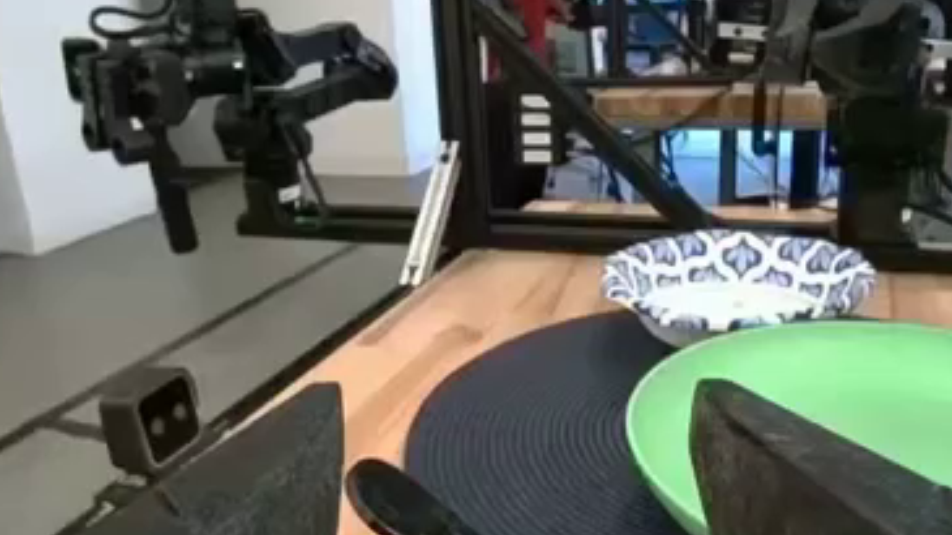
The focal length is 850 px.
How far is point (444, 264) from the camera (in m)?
0.825
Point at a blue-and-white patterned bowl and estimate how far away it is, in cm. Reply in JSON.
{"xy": [718, 283], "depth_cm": 65.9}
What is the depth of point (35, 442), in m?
2.207
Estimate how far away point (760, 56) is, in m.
0.544
